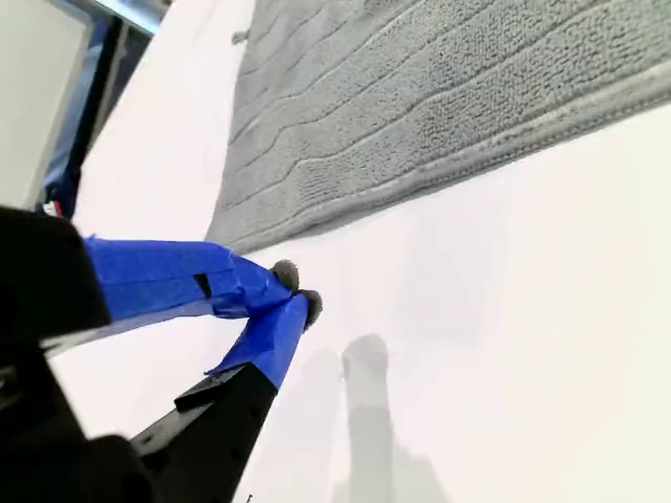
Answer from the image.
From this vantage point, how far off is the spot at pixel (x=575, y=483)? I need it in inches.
approx. 4.0 inches
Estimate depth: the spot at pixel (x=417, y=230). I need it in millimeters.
approx. 154 millimeters
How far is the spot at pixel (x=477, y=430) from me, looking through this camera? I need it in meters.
approx. 0.120 meters
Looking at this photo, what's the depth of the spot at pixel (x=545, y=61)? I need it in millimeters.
approx. 135 millimeters
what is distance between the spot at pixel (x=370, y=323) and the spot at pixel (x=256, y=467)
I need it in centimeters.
approx. 7.6 centimeters
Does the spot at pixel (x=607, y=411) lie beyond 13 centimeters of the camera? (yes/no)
no
